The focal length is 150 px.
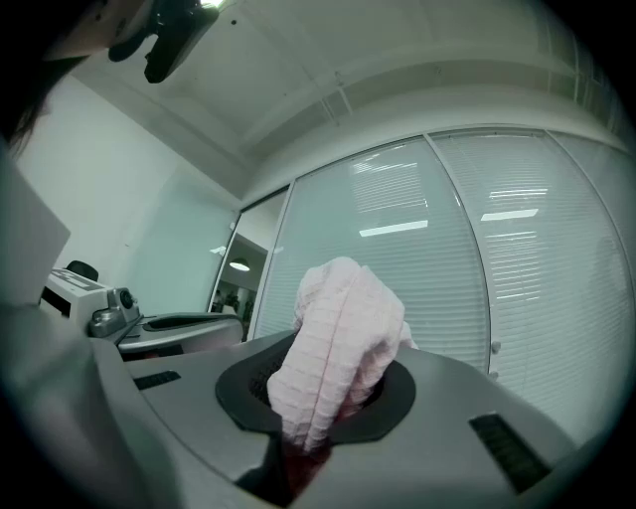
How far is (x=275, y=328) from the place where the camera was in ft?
2.449

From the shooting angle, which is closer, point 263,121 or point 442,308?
point 442,308

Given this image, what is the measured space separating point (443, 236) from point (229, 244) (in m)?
1.939

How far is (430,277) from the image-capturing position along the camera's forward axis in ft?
1.549

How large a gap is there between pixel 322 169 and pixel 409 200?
77.9 centimetres

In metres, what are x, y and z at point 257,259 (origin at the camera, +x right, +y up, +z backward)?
(-1.028, -0.091, -2.436)

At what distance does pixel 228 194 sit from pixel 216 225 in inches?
17.17

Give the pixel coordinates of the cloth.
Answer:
(333, 353)

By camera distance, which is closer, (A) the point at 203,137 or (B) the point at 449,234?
(B) the point at 449,234

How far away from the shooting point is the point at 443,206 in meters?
0.533

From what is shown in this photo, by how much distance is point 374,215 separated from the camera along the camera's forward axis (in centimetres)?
71.2

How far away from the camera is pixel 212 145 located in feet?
5.079

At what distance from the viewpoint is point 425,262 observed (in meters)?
0.502

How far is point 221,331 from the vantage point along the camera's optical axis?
10.6cm

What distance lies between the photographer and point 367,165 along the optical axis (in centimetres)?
88.6

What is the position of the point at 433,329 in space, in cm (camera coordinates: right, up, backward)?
(38.6, -25.2, -39.9)

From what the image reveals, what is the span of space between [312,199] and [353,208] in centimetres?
35.5

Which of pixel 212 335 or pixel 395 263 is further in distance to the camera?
pixel 395 263
